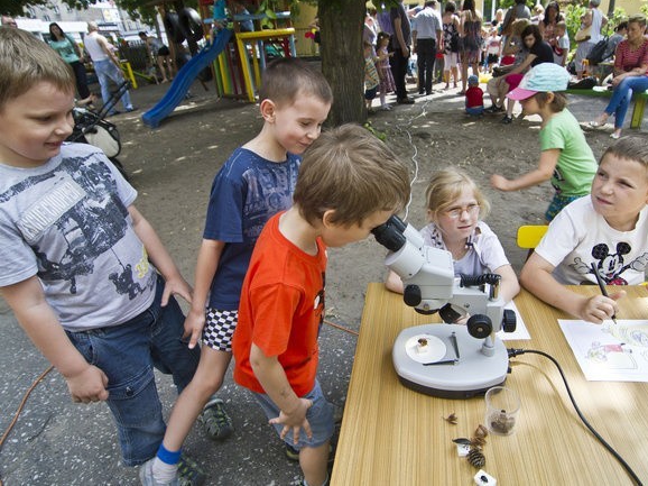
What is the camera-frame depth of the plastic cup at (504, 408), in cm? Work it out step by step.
Edges: (502, 385), (502, 436)
Actual span across the line of sight ≈ 13.7 cm
Apparent span = 436 − 385 = 51 px
Focal length ≈ 410 px
Depth = focal length × actual span / apparent span = 410 × 13.7 / 51 = 110.1 cm
